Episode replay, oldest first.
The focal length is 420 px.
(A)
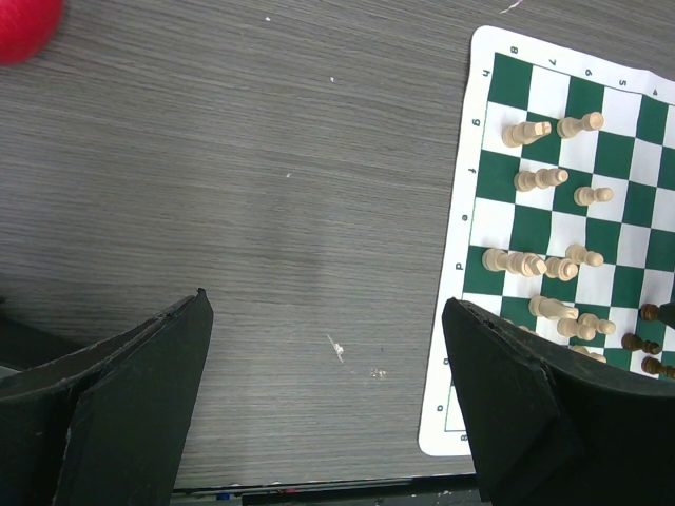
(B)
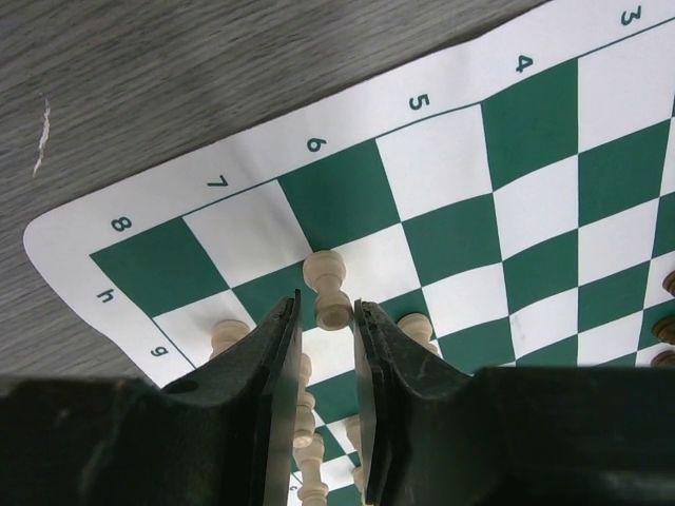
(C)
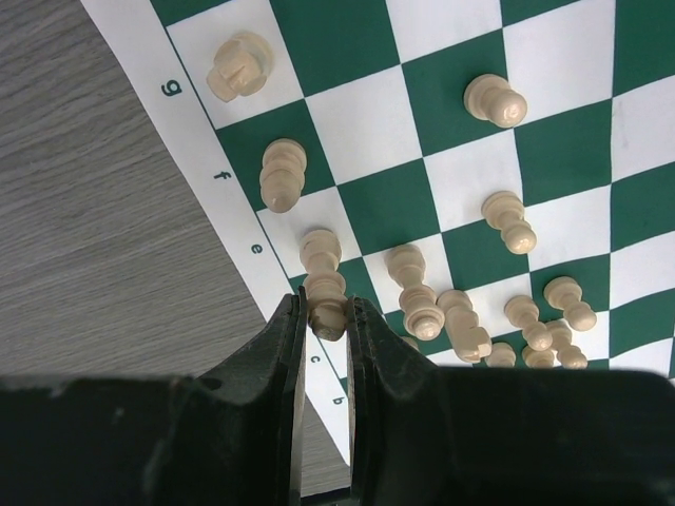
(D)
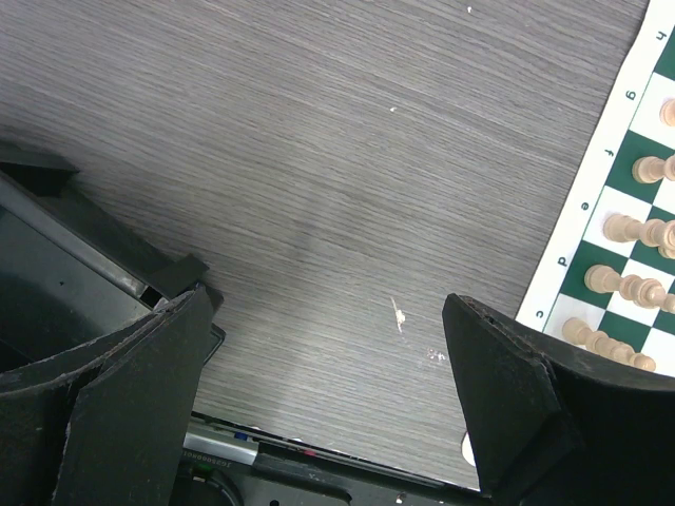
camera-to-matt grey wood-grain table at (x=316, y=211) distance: 24.8 cm
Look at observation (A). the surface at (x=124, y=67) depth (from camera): 24.7 cm
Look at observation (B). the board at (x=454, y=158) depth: 15.2 cm
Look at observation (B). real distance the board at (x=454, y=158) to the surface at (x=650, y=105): 7.7 cm
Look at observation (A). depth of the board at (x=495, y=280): 32.7 cm
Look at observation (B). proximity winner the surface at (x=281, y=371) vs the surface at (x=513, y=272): The surface at (x=281, y=371)
